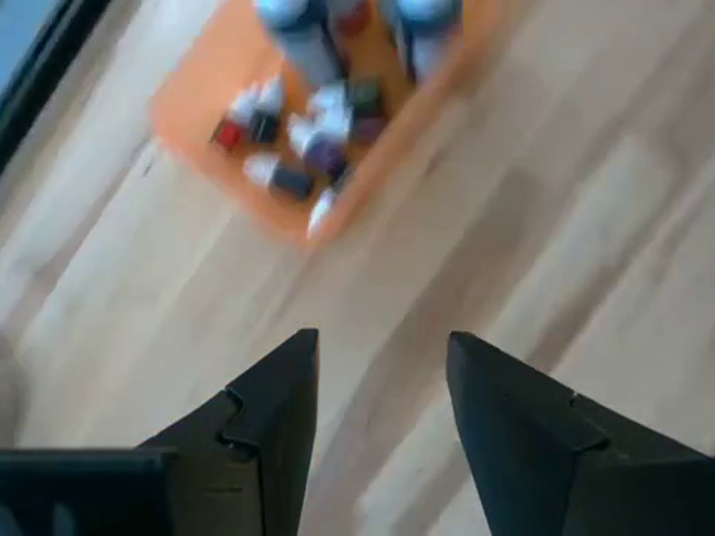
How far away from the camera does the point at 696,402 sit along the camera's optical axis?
0.889ft

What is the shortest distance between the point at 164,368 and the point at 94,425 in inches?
2.69

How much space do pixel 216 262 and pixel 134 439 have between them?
137 millimetres

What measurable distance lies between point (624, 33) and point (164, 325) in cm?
35.0

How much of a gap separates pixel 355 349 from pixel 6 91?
1.046ft

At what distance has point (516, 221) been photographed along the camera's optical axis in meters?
0.297

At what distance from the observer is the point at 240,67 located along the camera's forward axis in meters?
0.318

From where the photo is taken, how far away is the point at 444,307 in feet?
0.986

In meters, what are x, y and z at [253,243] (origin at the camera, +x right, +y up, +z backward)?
(-0.070, 0.017, -0.327)

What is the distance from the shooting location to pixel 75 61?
14.28 inches

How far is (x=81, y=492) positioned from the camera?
1.34 inches

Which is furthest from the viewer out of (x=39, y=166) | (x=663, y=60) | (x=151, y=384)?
(x=39, y=166)

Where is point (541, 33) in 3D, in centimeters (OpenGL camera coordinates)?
(11.5, 14.7, -30.3)

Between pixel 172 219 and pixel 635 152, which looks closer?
pixel 635 152

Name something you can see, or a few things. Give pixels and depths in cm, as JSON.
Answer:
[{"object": "bottles", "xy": [325, 119], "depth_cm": 30.8}, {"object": "orange plastic tray", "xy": [218, 157], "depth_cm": 31.5}]

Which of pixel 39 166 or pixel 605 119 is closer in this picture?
pixel 605 119

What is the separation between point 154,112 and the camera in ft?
0.903

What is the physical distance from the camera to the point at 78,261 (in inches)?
13.76
